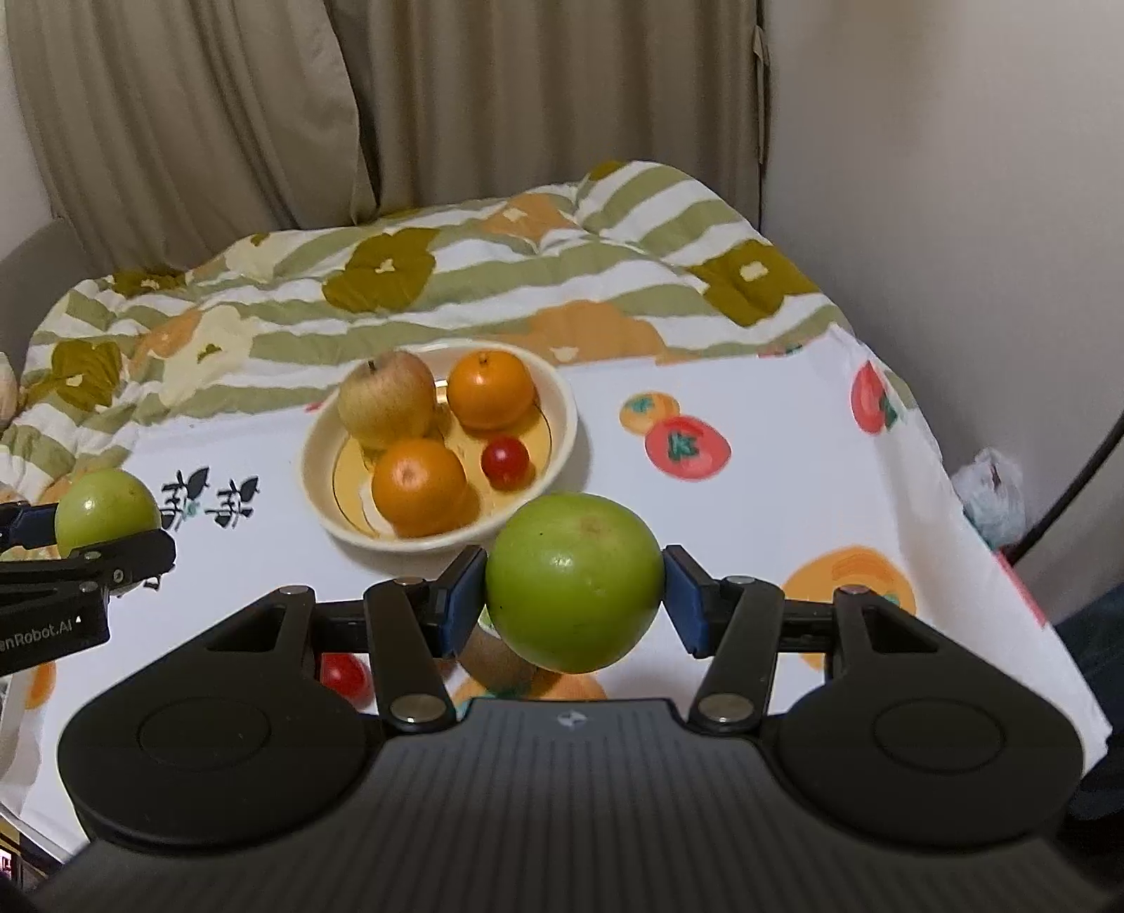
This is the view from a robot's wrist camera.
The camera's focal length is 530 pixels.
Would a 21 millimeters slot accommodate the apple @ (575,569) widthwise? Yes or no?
No

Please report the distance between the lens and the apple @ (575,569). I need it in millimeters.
The depth is 116 millimeters.

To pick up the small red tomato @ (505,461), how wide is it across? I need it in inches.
Around 1.2 inches, I'd say.

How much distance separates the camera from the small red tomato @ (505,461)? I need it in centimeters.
Estimated at 32.7 centimeters.

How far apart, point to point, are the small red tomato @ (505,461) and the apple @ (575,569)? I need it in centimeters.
About 21.5 centimeters.

